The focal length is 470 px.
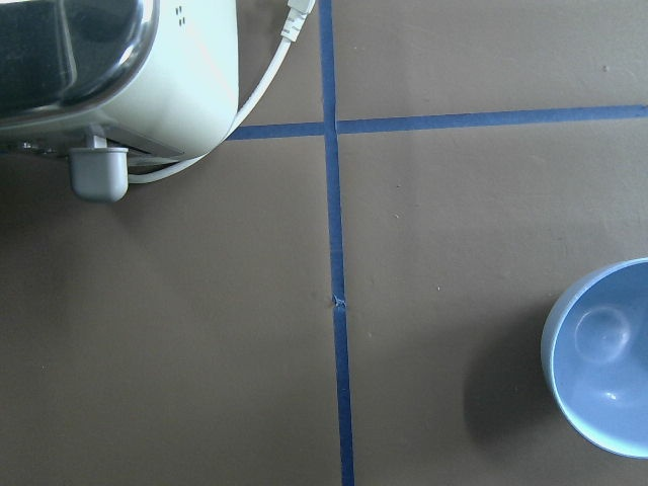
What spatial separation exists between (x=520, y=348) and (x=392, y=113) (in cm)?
20.2

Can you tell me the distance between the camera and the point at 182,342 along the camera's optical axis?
36.4 centimetres

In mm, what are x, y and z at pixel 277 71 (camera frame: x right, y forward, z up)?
(-35, 350, 130)

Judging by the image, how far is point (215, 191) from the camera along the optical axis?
0.356 meters

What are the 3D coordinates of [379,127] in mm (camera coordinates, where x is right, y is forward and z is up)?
(41, 350, 88)

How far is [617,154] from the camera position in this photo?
347mm

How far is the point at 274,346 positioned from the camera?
362mm

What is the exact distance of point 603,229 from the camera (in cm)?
35.0

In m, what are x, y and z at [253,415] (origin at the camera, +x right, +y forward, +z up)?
(-0.055, 0.365, -0.132)

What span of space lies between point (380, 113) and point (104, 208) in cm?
22.0

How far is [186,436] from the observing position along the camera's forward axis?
36.8 cm

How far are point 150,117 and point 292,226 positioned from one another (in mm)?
152

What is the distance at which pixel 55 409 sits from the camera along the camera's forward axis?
1.212ft

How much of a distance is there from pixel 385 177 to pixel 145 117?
0.608ft

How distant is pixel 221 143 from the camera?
35.4 cm

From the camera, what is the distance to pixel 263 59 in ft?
1.143

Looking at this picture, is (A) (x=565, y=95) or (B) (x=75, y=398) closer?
(A) (x=565, y=95)

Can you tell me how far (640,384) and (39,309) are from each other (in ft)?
1.512

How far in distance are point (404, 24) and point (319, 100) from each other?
83 mm
